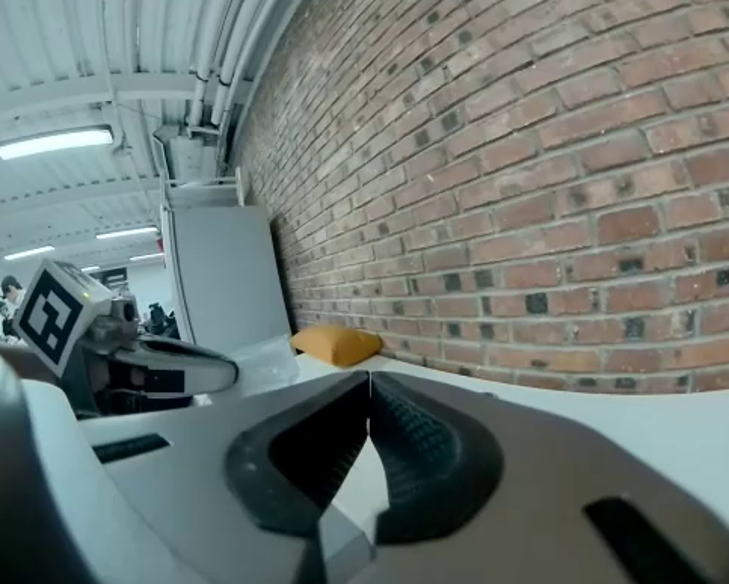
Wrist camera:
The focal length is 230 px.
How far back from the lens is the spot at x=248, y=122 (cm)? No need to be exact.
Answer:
Seen from the camera, the spot at x=248, y=122 lies at a depth of 147 centimetres.
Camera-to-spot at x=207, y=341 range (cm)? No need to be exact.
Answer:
The z-distance from the camera to the spot at x=207, y=341 is 98 centimetres.
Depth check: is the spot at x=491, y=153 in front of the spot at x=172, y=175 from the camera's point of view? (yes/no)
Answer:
yes
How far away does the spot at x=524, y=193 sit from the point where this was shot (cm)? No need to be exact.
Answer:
The photo places the spot at x=524, y=193 at a depth of 34 centimetres.
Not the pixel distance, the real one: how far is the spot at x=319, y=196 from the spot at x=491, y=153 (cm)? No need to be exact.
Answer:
The direct distance between the spot at x=319, y=196 and the spot at x=491, y=153 works out to 68 centimetres.
